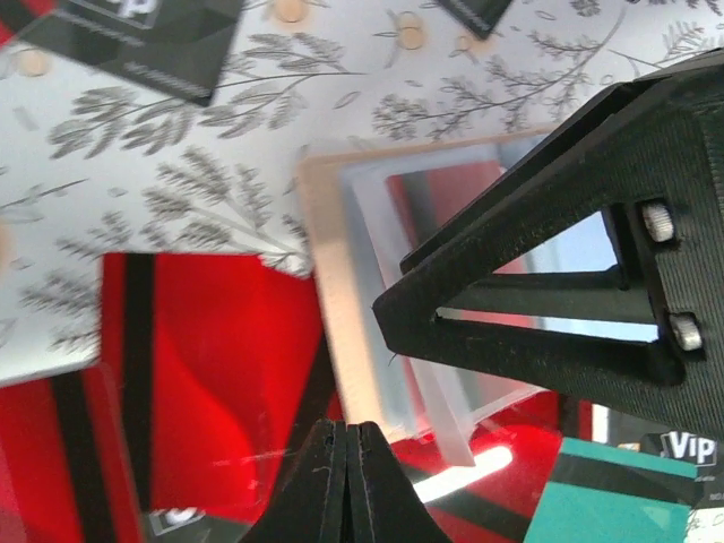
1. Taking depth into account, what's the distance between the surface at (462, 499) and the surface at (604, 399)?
I'd say 0.106 m.
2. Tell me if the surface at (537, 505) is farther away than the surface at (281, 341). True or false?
true
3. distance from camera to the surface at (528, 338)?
It's about 0.112 m away.
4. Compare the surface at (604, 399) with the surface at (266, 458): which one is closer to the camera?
The surface at (604, 399) sits closer.
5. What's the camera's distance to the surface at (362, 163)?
Estimated at 0.175 m.
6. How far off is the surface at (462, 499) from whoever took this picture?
About 0.189 m from the camera.
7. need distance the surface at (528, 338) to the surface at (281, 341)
I get 0.090 m.
